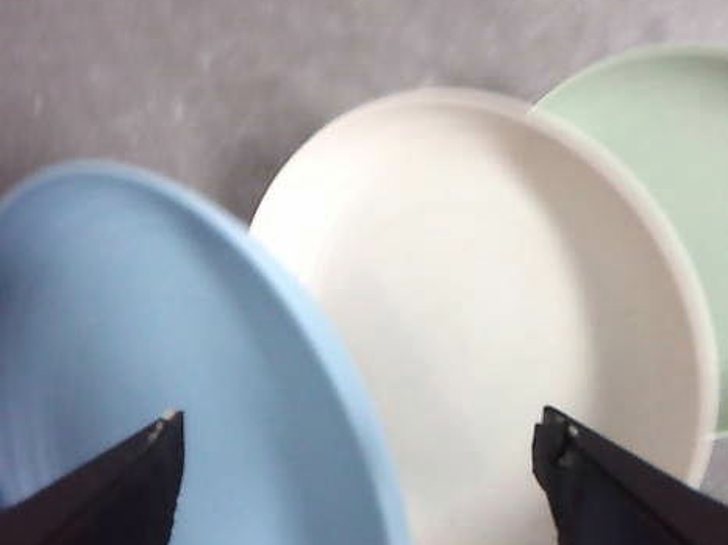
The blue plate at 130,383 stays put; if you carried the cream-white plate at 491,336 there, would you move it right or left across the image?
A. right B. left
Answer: B
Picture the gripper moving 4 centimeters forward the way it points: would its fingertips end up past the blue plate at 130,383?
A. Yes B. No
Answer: B
